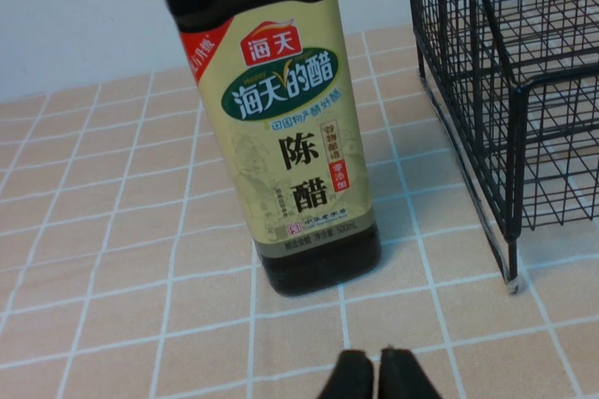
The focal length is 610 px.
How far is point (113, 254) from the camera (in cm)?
37.3
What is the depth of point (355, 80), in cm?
49.4
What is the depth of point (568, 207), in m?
0.344
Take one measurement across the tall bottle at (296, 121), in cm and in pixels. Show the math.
Actual size ≈ 5.8 cm
Edges: (221, 149), (353, 101)
Apparent size = √((353 - 221)² + (149 - 101)²) = 140 px
